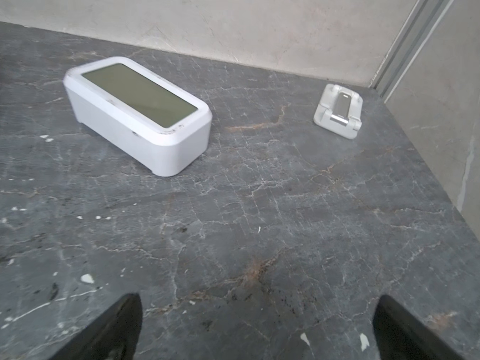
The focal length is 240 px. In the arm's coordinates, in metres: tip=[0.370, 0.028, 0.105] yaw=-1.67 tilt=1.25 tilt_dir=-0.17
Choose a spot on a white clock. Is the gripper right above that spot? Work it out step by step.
White clock: at (141, 112)
Spot straight below the gripper: (237, 352)
Error right in the picture ~ -0.107 m
Error up in the picture ~ 0.151 m
Picture right, in the arm's axes = (cos(yaw), sin(yaw)) = (cos(-1.67), sin(-1.67)) = (-0.099, -0.995)
Picture up, in the arm's axes = (-sin(yaw), cos(yaw)) = (0.995, -0.099)
Move = error right * picture right + error up * picture up = -0.107 * (-0.099, -0.995) + 0.151 * (0.995, -0.099) = (0.161, 0.092) m
Target = tip + move = (0.370, 0.028) + (0.161, 0.092) = (0.531, 0.120) m
Length of the move = sqrt(0.161**2 + 0.092**2) = 0.185 m
Lined up (within 0.02 m)? 0.185 >= 0.02, so no
